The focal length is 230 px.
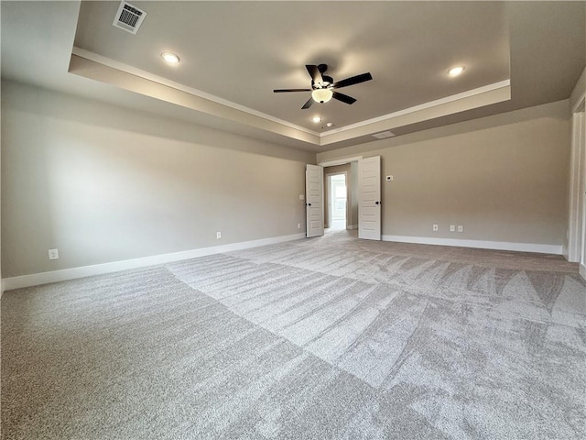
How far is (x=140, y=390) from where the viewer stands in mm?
1215

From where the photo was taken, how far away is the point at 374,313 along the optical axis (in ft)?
6.43

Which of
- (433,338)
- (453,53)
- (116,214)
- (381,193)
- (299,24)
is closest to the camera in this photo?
(433,338)

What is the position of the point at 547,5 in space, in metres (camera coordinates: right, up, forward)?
(2.06, 1.73, 1.83)

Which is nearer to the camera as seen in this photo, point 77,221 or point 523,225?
point 77,221

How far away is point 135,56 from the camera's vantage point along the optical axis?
2795 millimetres

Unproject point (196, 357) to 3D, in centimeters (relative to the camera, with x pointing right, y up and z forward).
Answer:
(-63, -90, 148)

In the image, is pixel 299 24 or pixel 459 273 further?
pixel 459 273

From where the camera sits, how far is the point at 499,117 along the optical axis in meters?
4.20

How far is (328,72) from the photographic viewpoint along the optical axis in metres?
3.23

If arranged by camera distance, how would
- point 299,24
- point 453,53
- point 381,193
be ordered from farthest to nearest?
1. point 381,193
2. point 453,53
3. point 299,24

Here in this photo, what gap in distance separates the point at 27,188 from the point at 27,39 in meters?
1.74

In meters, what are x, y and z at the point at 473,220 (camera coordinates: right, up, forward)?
(3.69, -0.01, 4.61)

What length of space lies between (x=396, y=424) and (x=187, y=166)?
14.7 feet

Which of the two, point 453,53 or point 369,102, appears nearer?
point 453,53

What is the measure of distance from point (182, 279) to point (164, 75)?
9.47 ft

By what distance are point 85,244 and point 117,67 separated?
2.46 meters

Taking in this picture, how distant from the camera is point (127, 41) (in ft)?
8.34

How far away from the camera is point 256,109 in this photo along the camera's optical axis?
437 centimetres

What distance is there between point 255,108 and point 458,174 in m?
4.39

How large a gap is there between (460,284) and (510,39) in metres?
2.57

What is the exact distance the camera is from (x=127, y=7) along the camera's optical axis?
2111mm

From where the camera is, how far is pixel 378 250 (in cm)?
457
